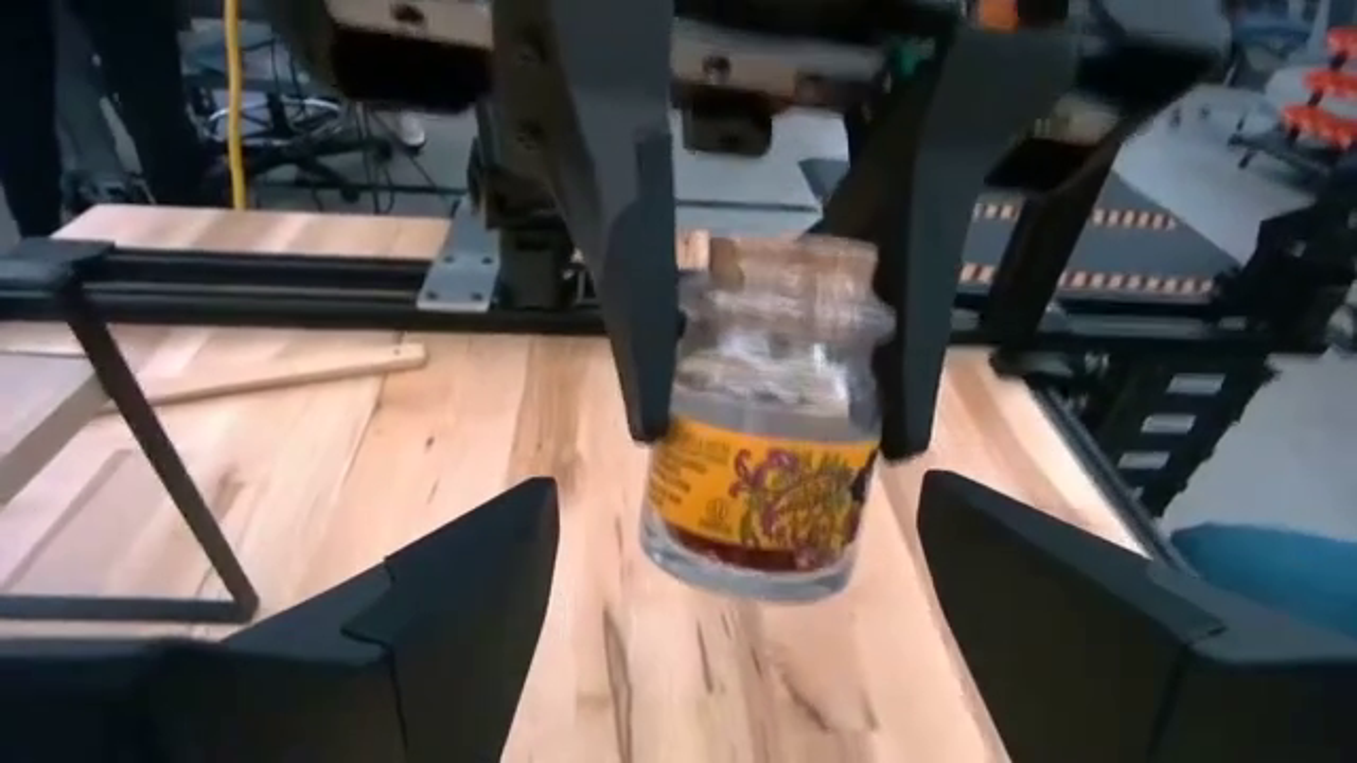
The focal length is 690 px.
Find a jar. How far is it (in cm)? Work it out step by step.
Position in the image: (766, 452)
Edges: (739, 595), (802, 238)
Span in the image = sqrt((802 - 739)^2 + (595 - 238)^2) = 363 px
Actual span: about 6.0 cm
Distance from the camera = focal length * actual span / span in the image = 690 * 6.0 / 363 = 11.4 cm
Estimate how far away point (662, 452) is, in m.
0.118
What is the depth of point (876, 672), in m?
0.319
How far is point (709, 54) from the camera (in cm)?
13.6
